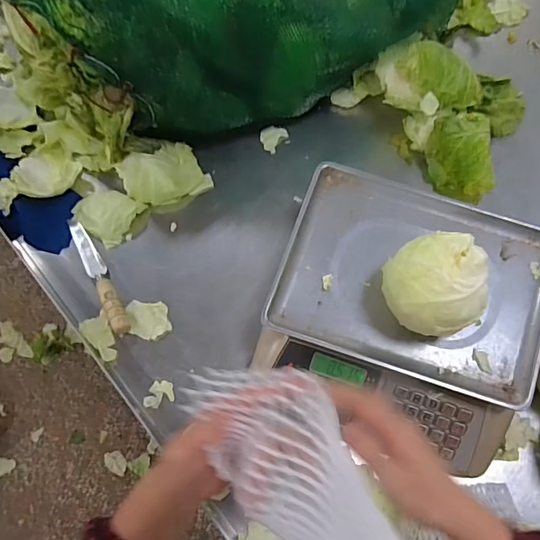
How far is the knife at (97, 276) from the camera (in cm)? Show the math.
Edge pixels: (73, 218), (124, 335)
Actual size across the line of sight ≈ 18.2 cm
Size in pixels = √((124 - 73)² + (335 - 218)²) = 128 px
Focal length ≈ 450 px
Depth = focal length × actual size / size in pixels = 450 × 18.2 / 128 = 64.0 cm
